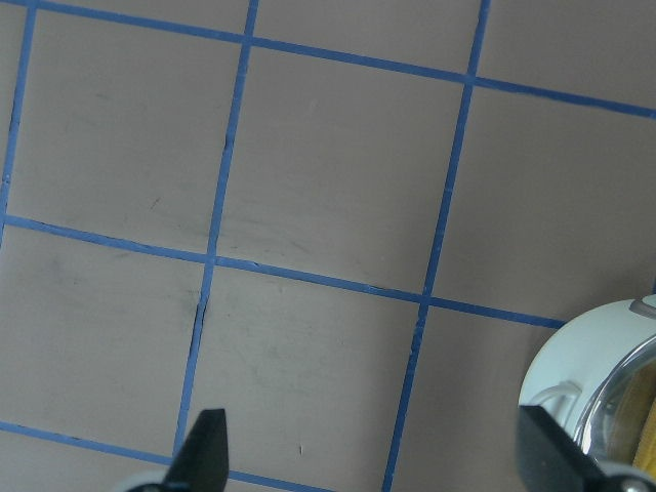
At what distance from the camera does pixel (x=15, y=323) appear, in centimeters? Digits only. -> 53.8
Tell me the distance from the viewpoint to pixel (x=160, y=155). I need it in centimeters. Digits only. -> 51.8
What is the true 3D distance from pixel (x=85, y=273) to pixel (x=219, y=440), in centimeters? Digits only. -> 46.4
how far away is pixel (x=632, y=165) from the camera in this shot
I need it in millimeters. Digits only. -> 499
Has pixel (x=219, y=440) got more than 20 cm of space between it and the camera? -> no
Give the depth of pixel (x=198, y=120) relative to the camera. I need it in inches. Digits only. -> 20.2
